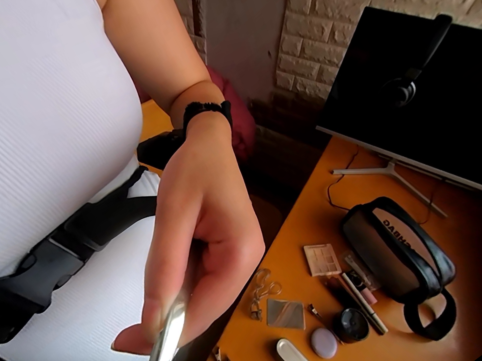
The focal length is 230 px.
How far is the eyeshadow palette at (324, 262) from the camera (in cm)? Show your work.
Opposite edges: (317, 244), (327, 276)
Real size ≈ 7.8 cm
Size in pixels = √((327 - 317)² + (276 - 244)²) = 34 px
Distance from the camera = focal length · real size / size in pixels = 230 · 7.8 / 34 = 52.8 cm
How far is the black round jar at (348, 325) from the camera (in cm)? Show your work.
Opposite edges: (332, 325), (369, 325)
Real size ≈ 6.8 cm
Size in pixels = 369 - 332 = 37 px
Distance from the camera = focal length · real size / size in pixels = 230 · 6.8 / 37 = 42.3 cm
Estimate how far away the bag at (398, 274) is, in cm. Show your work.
Opposite edges: (357, 204), (450, 331)
Real size ≈ 33.3 cm
Size in pixels = √((450 - 357)² + (331 - 204)²) = 157 px
Distance from the camera = focal length · real size / size in pixels = 230 · 33.3 / 157 = 48.8 cm
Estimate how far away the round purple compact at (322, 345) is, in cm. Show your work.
Opposite edges: (324, 328), (324, 358)
Real size ≈ 5.8 cm
Size in pixels = 358 - 328 = 30 px
Distance from the camera = focal length · real size / size in pixels = 230 · 5.8 / 30 = 44.5 cm
